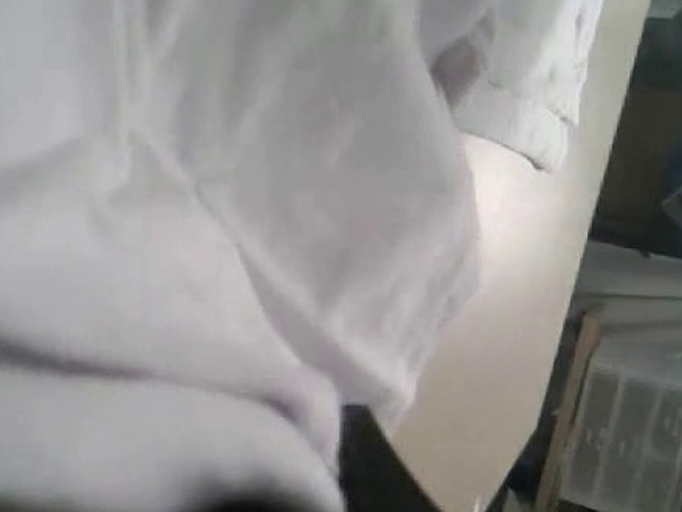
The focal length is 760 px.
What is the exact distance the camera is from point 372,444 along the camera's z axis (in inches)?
3.96

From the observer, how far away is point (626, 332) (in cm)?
158.9

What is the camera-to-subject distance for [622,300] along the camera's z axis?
1.572m

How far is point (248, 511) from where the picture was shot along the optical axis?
0.085m

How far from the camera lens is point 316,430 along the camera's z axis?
10.6 centimetres

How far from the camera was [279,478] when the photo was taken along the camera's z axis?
92 millimetres

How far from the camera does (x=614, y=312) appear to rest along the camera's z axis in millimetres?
1584
